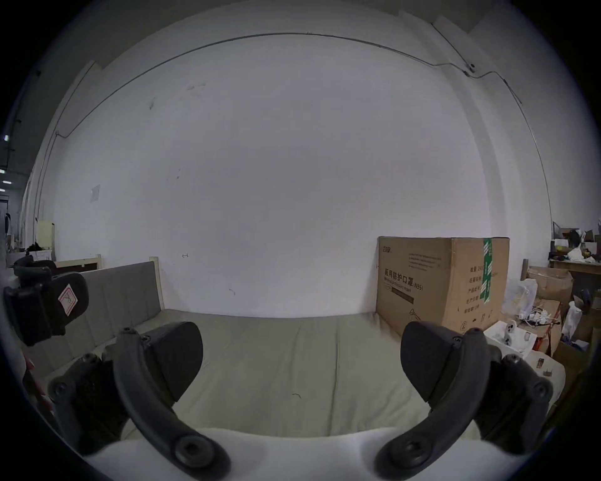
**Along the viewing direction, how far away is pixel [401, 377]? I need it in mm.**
430 millimeters.

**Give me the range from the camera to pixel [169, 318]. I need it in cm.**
Somewhere near 86.2 centimeters.

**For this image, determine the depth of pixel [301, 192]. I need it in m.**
Roughly 1.032 meters.

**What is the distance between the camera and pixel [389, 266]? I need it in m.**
I'd estimate 0.924 meters.

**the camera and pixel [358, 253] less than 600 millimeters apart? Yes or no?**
No

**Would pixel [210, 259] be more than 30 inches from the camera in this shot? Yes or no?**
Yes

